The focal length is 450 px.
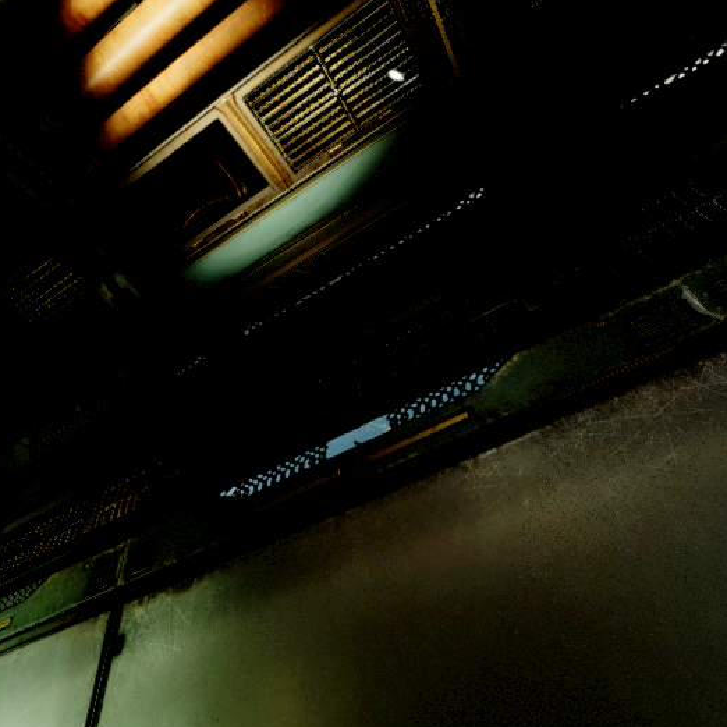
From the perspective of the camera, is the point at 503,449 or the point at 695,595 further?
the point at 503,449

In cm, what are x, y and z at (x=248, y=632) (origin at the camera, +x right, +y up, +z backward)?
(-57, -134, -221)

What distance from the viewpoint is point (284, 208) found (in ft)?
12.9

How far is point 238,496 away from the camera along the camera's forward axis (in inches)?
114

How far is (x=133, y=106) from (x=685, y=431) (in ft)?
13.9

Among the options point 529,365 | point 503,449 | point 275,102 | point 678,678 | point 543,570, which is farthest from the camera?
point 275,102

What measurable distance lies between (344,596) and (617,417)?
1.46 m

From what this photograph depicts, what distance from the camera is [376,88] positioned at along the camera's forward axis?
3722 millimetres

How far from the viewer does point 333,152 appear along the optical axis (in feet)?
12.7

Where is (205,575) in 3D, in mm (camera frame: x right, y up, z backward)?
(-914, -1229, -2571)

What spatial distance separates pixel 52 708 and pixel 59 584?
0.80 m

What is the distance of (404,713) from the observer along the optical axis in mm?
1678

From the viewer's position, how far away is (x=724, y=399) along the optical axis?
1.74 meters

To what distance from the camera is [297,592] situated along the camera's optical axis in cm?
220

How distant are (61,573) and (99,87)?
362cm

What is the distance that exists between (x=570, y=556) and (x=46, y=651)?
3.29 meters

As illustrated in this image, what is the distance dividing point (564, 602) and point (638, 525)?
393 mm

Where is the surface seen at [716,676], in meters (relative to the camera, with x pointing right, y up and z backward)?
(1.06, -0.94, -1.33)

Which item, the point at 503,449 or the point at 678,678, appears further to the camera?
the point at 503,449

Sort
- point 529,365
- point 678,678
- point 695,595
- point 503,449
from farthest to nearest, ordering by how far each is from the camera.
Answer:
1. point 529,365
2. point 503,449
3. point 695,595
4. point 678,678

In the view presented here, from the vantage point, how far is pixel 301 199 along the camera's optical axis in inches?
152

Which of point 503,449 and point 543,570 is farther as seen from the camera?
point 503,449

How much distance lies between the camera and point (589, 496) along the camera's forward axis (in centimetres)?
178
